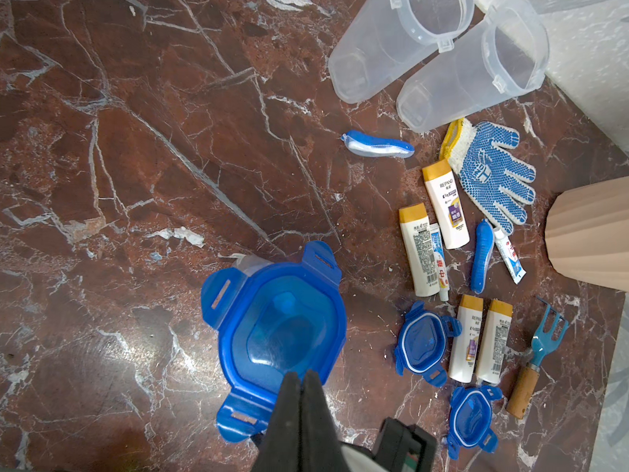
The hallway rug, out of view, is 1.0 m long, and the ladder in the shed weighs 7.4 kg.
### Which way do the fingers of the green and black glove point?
The glove isn't green and black; it's blue and white with a yellow cuff.

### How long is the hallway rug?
1.0 m.

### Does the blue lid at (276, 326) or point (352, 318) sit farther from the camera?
point (352, 318)

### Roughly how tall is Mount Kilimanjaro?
Mount Kilimanjaro is about 5,895 metres tall.

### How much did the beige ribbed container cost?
The photo can't show that.

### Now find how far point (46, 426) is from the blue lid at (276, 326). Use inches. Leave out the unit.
10.3

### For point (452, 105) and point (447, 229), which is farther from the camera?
point (447, 229)

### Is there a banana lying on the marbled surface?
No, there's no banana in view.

